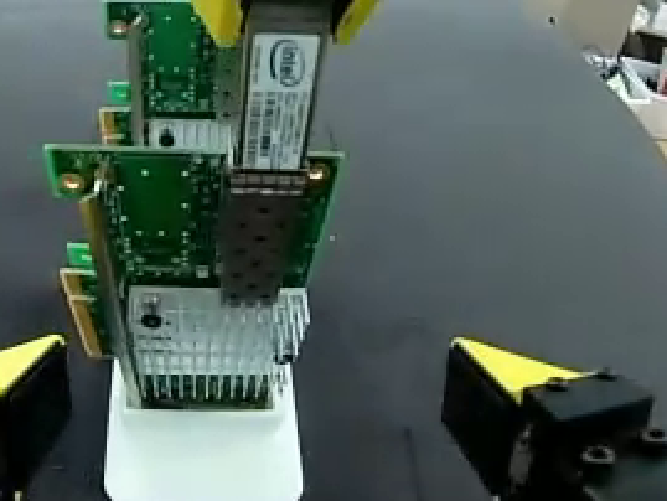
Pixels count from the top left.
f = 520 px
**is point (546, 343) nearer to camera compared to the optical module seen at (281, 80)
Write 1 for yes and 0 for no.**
0

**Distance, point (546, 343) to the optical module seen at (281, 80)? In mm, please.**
Around 246mm

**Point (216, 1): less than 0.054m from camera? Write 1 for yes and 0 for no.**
0

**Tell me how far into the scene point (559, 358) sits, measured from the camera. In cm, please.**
Around 27.0cm

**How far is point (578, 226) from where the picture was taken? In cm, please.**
Around 34.7cm

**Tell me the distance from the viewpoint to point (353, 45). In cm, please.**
Around 45.6cm

